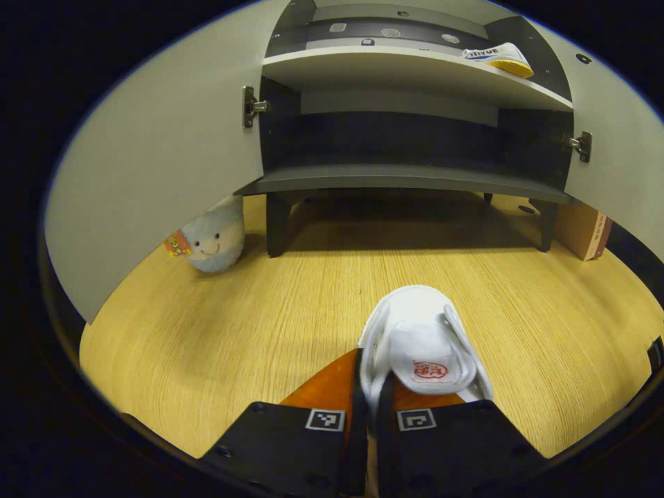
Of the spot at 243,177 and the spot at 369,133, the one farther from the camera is the spot at 369,133.
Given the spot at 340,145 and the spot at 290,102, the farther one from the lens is the spot at 340,145.
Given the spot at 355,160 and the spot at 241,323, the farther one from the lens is the spot at 355,160.
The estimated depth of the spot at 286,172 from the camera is 27 centimeters.
